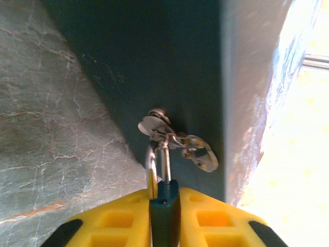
Distance of the spot at (30, 64) from camera < 0.04m? (Y/N)
Answer: N
How far does the spot at (51, 195) lie from the point of view of this shot? (Unit: m) Round it.
Answer: About 0.11m from the camera.
depth of the padlock at pixel (164, 211)
(Unit: m) Round it.
Answer: Roughly 0.07m.
How far do you reckon the spot at (219, 11) is from the padlock at pixel (164, 211)? (Unit: m) Round it.
Answer: Roughly 0.06m.
